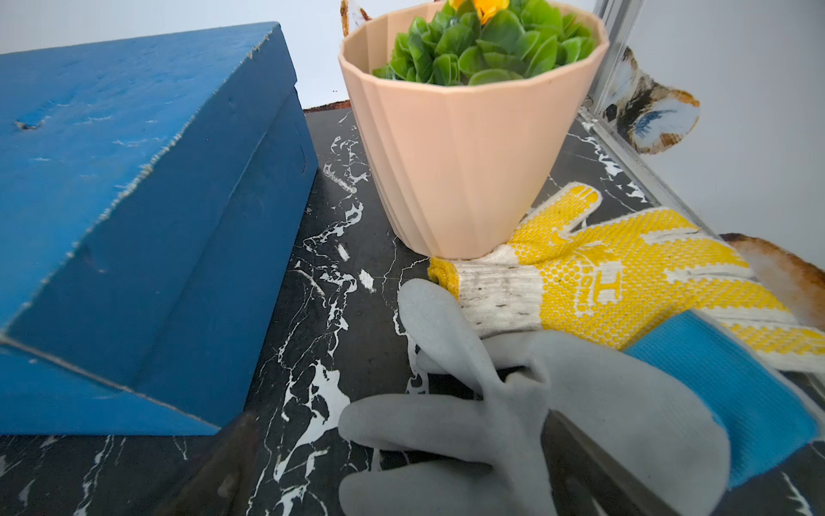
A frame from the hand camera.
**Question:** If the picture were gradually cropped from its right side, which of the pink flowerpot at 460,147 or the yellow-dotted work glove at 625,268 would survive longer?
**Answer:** the pink flowerpot

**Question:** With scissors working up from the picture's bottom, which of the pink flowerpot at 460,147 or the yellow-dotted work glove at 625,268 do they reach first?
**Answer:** the yellow-dotted work glove

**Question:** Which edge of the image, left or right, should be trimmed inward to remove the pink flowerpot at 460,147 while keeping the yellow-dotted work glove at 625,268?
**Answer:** left

